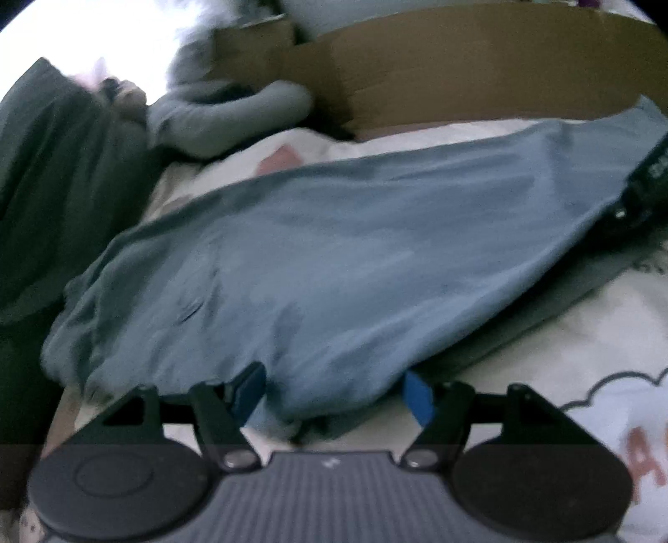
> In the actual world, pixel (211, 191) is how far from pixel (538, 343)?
The distance is about 354 mm.
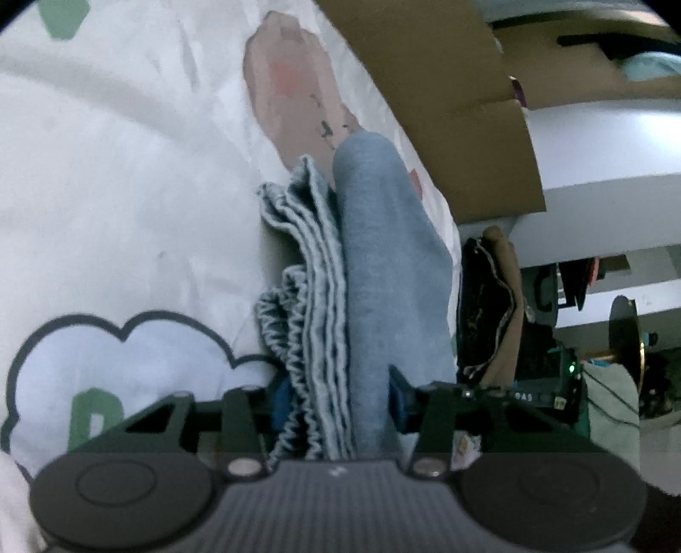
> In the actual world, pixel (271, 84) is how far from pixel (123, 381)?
The distance is about 201 mm.
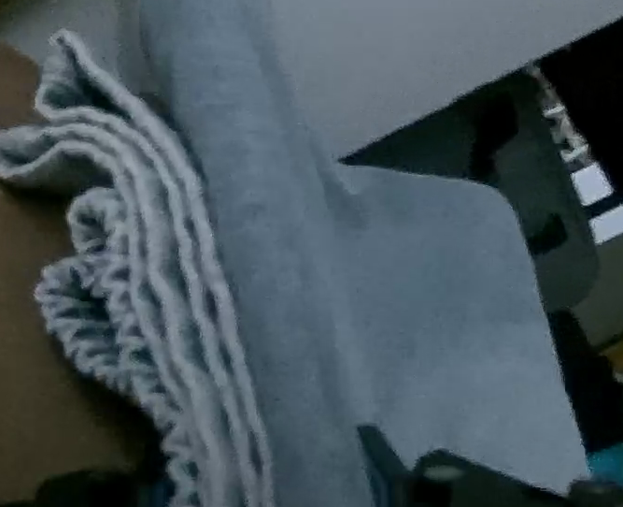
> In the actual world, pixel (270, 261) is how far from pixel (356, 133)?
The distance is about 281 mm.
